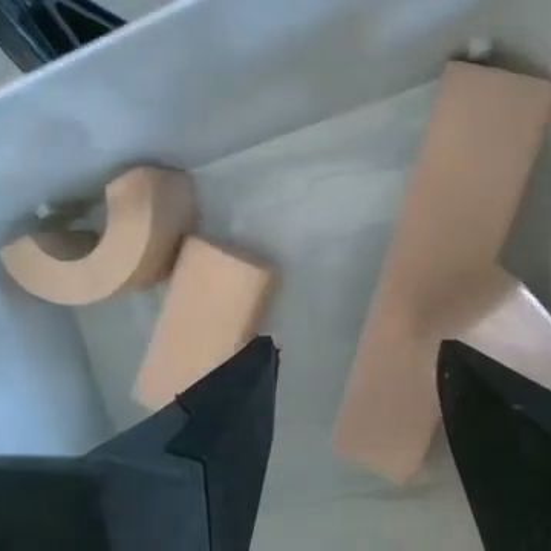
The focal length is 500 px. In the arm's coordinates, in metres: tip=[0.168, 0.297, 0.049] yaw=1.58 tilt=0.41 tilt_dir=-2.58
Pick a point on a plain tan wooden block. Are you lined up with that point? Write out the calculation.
Plain tan wooden block: pixel (68, 268)
Spot straight below the gripper: (374, 346)
Error right in the picture ≈ -0.097 m
Error up in the picture ≈ 0.023 m
Picture right, in the arm's axes = (cos(yaw), sin(yaw)) = (cos(1.58), sin(1.58)) = (-0.009, 1.000)
Picture up, in the arm's axes = (-sin(yaw), cos(yaw)) = (-1.000, -0.009)
Move = error right * picture right + error up * picture up = -0.097 * (-0.009, 1.000) + 0.023 * (-1.000, -0.009) = (-0.022, -0.097) m
Goal = tip + move = (0.168, 0.297) + (-0.022, -0.097) = (0.146, 0.200) m
Distance to move = sqrt((-0.022)^2 + (-0.097)^2) = 0.099 m
Lined up (within 0.02 m)? 0.099 >= 0.02, so no
